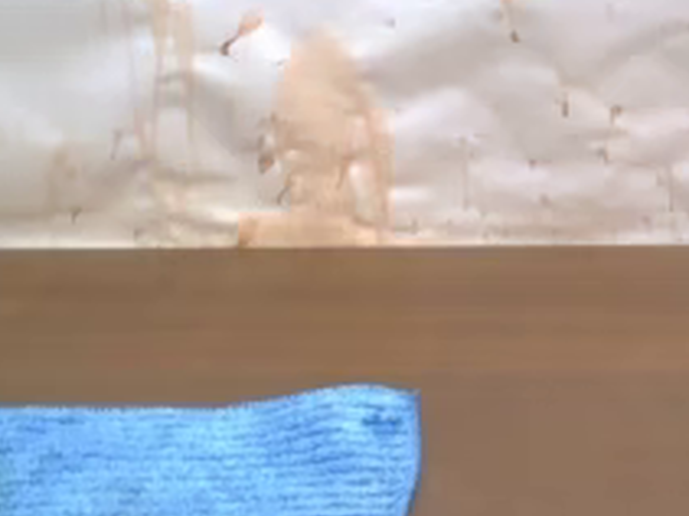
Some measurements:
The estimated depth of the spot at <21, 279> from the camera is 61 centimetres.
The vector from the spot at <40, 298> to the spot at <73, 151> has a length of 9 centimetres.
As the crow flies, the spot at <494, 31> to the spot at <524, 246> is 12 centimetres.
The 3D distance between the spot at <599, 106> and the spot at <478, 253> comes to 11 centimetres.
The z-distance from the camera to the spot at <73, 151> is 64 centimetres.
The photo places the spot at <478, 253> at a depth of 60 centimetres.
